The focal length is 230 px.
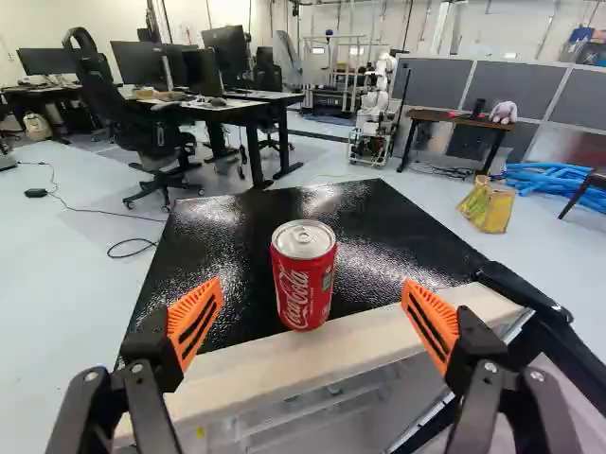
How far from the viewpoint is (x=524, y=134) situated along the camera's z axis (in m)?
2.58

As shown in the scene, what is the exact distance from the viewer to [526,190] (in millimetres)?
2382

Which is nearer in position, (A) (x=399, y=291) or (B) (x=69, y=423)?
(B) (x=69, y=423)

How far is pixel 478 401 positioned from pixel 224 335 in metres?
0.22

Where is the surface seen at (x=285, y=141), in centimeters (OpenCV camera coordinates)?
(-29.7, -104.7, 251.3)

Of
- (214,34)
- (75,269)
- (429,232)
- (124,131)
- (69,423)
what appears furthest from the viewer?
(214,34)

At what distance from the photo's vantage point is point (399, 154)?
3219mm

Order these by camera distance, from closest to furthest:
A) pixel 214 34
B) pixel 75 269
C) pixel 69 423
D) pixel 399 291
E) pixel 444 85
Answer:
pixel 69 423 → pixel 399 291 → pixel 75 269 → pixel 214 34 → pixel 444 85

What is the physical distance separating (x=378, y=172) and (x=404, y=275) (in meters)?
2.76

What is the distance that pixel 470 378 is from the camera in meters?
0.10

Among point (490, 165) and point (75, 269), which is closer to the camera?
point (75, 269)

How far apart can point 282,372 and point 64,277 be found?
181.4 cm

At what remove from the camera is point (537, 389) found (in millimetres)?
92

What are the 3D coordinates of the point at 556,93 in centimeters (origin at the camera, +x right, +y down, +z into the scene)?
(259.4, -151.6, 229.9)

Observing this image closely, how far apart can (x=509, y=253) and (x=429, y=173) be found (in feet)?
5.04

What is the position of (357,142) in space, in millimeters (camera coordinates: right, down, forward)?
(581, -1200, 2912)

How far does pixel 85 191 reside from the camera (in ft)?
7.11

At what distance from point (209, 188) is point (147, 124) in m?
0.83

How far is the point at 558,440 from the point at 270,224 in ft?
1.23

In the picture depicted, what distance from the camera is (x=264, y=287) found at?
28.7cm

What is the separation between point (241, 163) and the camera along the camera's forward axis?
293.7cm

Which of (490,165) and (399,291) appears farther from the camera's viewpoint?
(490,165)

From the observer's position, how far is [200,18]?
5053mm
